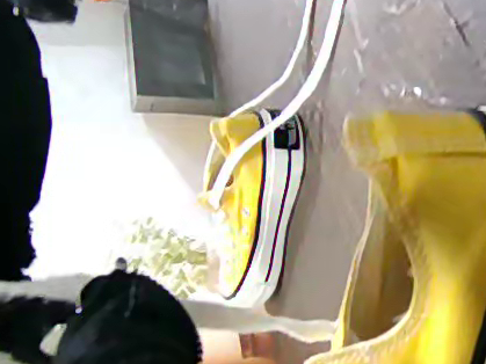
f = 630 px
What's farther from the viewpoint: the surface at <100, 153> or the shoe @ <453, 261>? Reply in plain English.
Answer:
The surface at <100, 153>, I'd say.
Between the surface at <177, 240> and the surface at <463, 119>, which is nearer the lens? Reply in plain English.
Answer:
The surface at <463, 119> is closer.
i need the depth for the surface at <164, 125>
Reply in plain English.
Answer:
Roughly 0.778 m.
Range to the surface at <105, 86>? Reply in plain English.
Answer:
Its depth is about 0.807 m.
What is the distance between the camera and the surface at <415, 231>? Reply in plain English.
Answer:
The surface at <415, 231> sits about 0.141 m away.
Straight-line distance, the surface at <463, 119> to the shoe @ <453, 261>? Reply in plain English.
Answer:
Looks like 0.034 m.
Estimate how far from the lens the surface at <333, 157> is. Reply in plain English.
Answer:
0.394 m from the camera.
